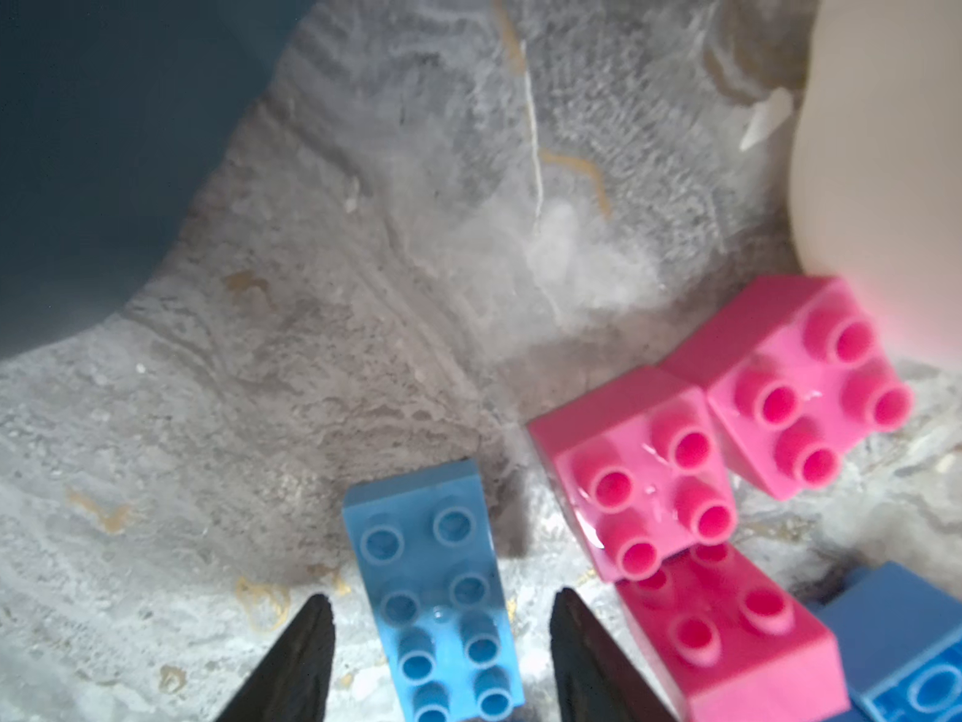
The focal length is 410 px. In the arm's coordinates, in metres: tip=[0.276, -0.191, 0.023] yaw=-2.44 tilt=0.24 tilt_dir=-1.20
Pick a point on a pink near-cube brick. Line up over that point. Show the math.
Pink near-cube brick: at (626, 446)
Where the gripper would land: (436, 618)
Offset right in the picture: about 0.038 m
Offset up in the picture: about 0.040 m
Picture right, in the arm's axes = (cos(yaw), sin(yaw)) = (cos(-2.44), sin(-2.44)) = (-0.764, -0.645)
Picture up, in the arm's axes = (-sin(yaw), cos(yaw)) = (0.645, -0.764)
Move = offset right * picture right + offset up * picture up = 0.038 * (-0.764, -0.645) + 0.040 * (0.645, -0.764) = (-0.003, -0.055) m
New position = tip + move = (0.276, -0.191) + (-0.003, -0.055) = (0.273, -0.246) m
Distance to move = sqrt((-0.003)^2 + (-0.055)^2) = 0.055 m
Lined up before the move (within 0.02 m)? 0.055 >= 0.02, so no
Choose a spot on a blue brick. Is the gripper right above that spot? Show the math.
Blue brick: at (418, 520)
Where the gripper would land: (436, 618)
Offset right in the picture: about -0.003 m
Offset up in the picture: about 0.022 m
Picture right, in the arm's axes = (cos(yaw), sin(yaw)) = (cos(-2.44), sin(-2.44)) = (-0.764, -0.645)
Picture up, in the arm's axes = (-sin(yaw), cos(yaw)) = (0.645, -0.764)
Move = offset right * picture right + offset up * picture up = -0.003 * (-0.764, -0.645) + 0.022 * (0.645, -0.764) = (0.016, -0.015) m
New position = tip + move = (0.276, -0.191) + (0.016, -0.015) = (0.292, -0.206) m
Distance to move = sqrt(0.016^2 + (-0.015)^2) = 0.022 m
Lined up (within 0.02 m)? 0.022 >= 0.02, so no
